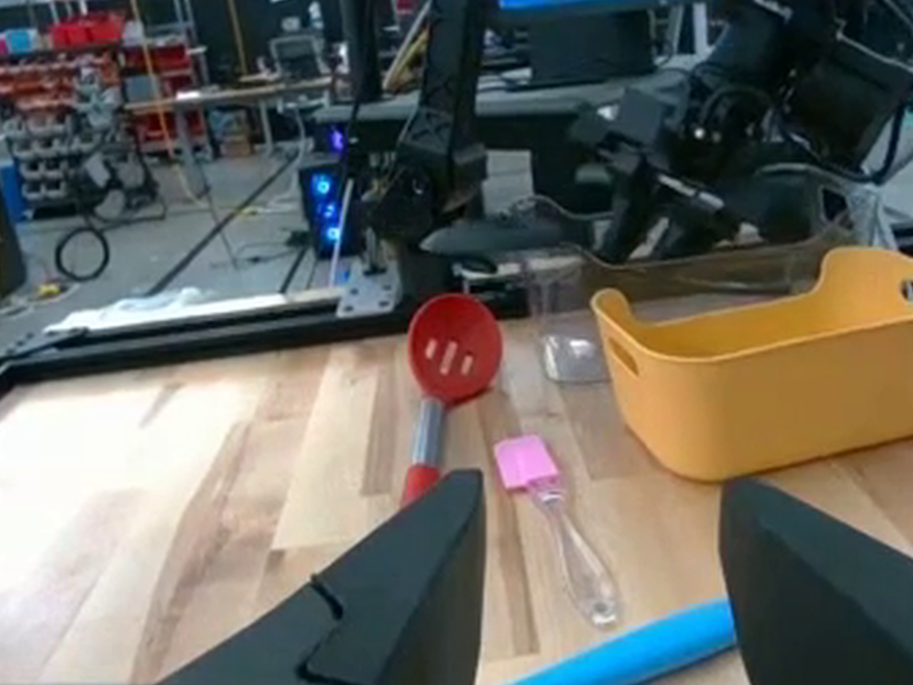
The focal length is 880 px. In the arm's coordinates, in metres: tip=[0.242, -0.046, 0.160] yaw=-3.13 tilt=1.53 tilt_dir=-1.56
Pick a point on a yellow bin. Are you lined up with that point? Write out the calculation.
Yellow bin: at (762, 387)
Spot straight below the gripper: below the picture
Error right in the picture: about 0.100 m
Error up in the picture: about 0.327 m
Picture right, in the arm's axes = (cos(yaw), sin(yaw)) = (cos(-3.13), sin(-3.13)) = (-1.000, -0.012)
Picture up, in the arm's axes = (-sin(yaw), cos(yaw)) = (0.012, -1.000)
Move = error right * picture right + error up * picture up = 0.100 * (-1.000, -0.012) + 0.327 * (0.012, -1.000) = (-0.096, -0.328) m
New position = tip + move = (0.242, -0.046) + (-0.096, -0.328) = (0.146, -0.374) m
Distance to move = sqrt((-0.096)^2 + (-0.328)^2) = 0.342 m
Lined up (within 0.02 m)? 0.342 >= 0.02, so no
